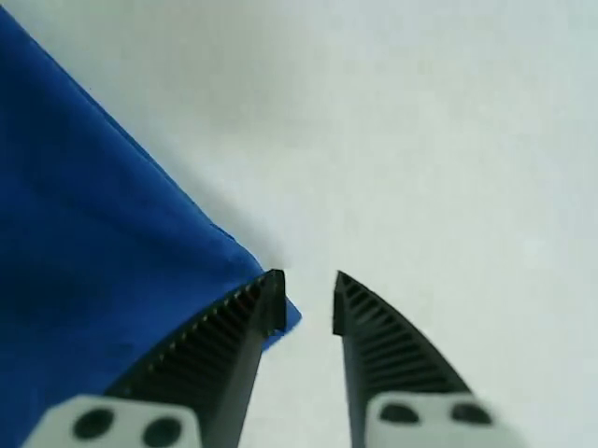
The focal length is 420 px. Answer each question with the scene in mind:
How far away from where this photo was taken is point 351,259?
196mm

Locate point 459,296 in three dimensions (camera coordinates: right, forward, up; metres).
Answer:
(0.075, 0.209, -0.036)

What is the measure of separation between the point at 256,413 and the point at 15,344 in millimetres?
106

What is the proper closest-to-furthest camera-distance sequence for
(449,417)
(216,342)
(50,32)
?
(449,417)
(216,342)
(50,32)

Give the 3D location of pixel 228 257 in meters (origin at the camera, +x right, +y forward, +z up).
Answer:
(-0.034, 0.182, -0.014)

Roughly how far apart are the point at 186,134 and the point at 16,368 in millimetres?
120

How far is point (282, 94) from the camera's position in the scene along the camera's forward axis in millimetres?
181

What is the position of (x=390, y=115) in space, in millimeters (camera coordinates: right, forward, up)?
(37, 191, 50)

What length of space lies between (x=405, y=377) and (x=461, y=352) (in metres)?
0.142

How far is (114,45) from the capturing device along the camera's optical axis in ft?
0.549

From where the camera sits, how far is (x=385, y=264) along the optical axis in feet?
0.655

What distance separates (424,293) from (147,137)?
145 millimetres

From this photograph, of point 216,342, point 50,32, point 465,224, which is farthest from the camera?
point 465,224

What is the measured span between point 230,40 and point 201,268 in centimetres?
9.6

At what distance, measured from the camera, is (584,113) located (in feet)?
0.691

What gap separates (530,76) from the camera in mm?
202

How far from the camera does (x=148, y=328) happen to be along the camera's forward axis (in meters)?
0.182

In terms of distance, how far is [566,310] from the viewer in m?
0.223

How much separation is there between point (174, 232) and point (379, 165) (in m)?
0.096

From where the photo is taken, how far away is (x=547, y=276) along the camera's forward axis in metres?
0.218

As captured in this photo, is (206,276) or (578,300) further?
(578,300)

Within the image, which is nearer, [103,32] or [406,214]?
[103,32]
